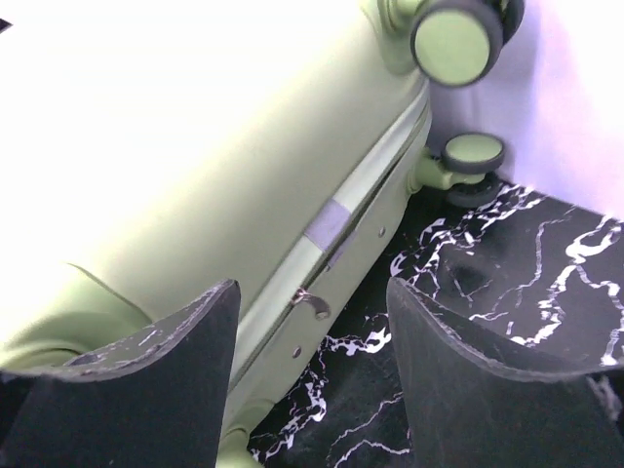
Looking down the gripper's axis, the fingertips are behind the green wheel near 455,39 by 15.5 cm.
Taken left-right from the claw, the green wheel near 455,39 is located 8.6 cm right.
